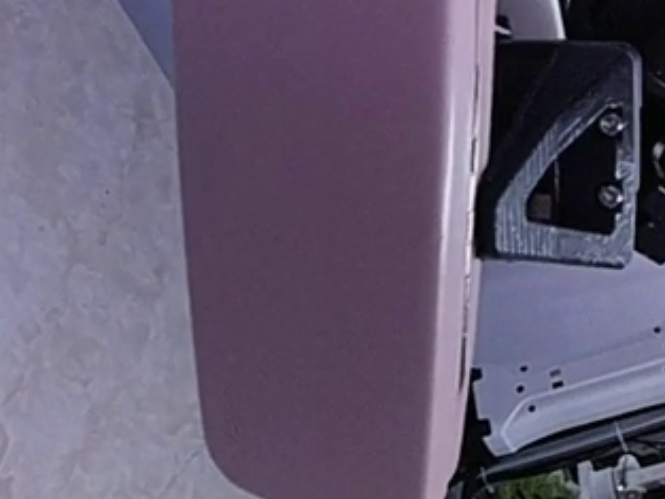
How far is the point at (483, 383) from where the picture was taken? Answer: 22.5 inches
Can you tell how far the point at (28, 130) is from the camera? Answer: 18.1 inches
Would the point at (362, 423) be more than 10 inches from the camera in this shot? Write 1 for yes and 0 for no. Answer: 0
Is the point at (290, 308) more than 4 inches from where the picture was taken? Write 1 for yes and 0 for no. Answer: 1
